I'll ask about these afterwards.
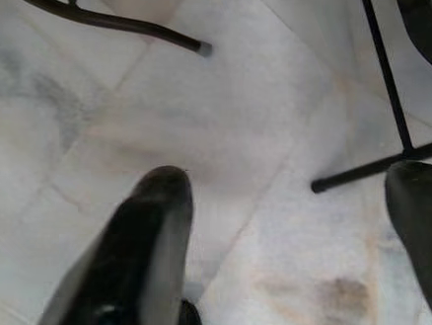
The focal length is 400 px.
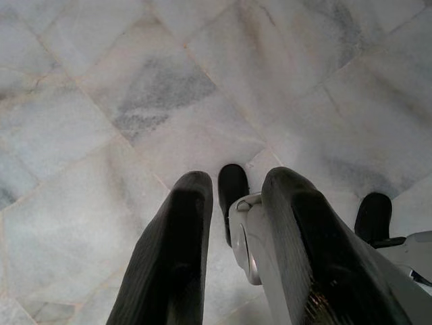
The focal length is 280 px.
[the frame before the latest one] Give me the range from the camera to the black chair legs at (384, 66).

about 54 centimetres

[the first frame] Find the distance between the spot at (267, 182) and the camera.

about 68 centimetres

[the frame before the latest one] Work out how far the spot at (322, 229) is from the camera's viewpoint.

about 66 centimetres

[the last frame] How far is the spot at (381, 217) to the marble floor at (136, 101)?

about 64 centimetres

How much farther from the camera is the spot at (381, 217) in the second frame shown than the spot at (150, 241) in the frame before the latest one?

56 centimetres

